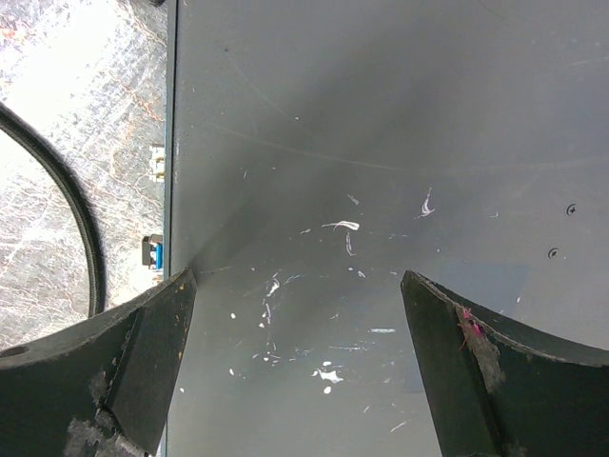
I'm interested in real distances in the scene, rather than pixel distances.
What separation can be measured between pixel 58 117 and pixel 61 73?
19 millimetres

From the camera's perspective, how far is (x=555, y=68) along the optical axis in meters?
0.154

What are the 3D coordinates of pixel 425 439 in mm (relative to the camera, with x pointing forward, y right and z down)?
(223, 75, 127)

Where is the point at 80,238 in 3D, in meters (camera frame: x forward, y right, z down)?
(0.184, -0.111, 0.005)

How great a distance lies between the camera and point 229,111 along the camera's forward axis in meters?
0.135

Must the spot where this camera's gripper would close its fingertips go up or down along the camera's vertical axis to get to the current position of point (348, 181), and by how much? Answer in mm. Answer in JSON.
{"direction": "up", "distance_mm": 41}

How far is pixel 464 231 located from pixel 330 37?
10.5cm

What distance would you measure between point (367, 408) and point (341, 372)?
0.033 m

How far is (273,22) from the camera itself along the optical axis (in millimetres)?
127

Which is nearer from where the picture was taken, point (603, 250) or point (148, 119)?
point (148, 119)

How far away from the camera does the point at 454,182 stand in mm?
164

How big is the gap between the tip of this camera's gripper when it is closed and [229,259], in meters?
0.031

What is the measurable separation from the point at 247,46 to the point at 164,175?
0.183 ft

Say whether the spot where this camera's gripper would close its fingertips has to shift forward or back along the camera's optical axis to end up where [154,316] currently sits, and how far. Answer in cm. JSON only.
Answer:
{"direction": "back", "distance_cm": 3.9}

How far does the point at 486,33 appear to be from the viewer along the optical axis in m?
0.143

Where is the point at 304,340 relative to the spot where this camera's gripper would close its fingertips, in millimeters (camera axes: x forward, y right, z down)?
(30, 3, 33)

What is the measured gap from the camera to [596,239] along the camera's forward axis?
19.2 centimetres

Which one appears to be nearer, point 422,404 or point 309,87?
point 309,87

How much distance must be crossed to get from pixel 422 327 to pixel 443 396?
2.4 centimetres

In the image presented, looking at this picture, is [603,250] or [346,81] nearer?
[346,81]

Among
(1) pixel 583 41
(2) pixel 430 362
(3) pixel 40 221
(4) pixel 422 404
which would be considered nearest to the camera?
(2) pixel 430 362

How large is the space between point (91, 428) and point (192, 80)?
107 mm

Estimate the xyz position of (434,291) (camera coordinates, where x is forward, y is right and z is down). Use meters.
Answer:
(0.119, 0.042, 0.020)

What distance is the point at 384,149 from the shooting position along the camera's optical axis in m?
0.152

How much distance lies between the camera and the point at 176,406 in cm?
17.8

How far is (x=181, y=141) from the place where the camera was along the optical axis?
136 millimetres

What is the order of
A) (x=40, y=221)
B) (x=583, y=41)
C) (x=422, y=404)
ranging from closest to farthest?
1. (x=583, y=41)
2. (x=40, y=221)
3. (x=422, y=404)
